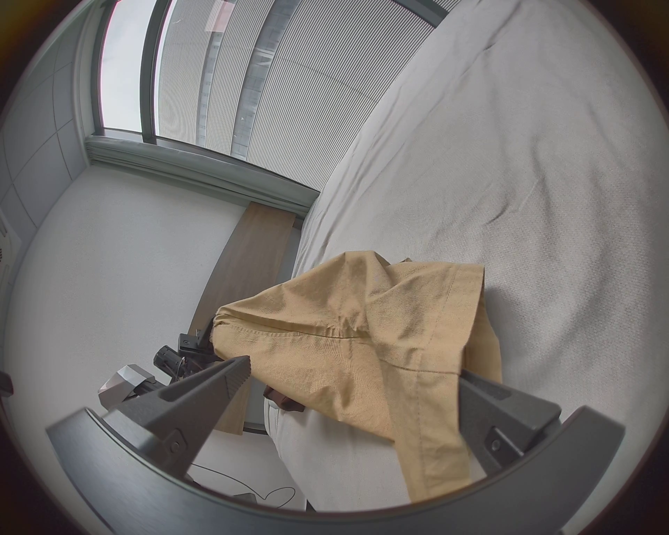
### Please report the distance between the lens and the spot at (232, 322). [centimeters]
Roughly 25.9 centimeters.

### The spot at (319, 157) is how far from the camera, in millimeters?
The depth is 1127 millimeters.

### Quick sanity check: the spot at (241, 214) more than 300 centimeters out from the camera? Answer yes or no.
No

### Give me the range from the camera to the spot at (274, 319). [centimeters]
Close to 24.1 centimeters.

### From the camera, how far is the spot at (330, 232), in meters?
0.628 meters.

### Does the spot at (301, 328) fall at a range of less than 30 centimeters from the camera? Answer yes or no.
Yes

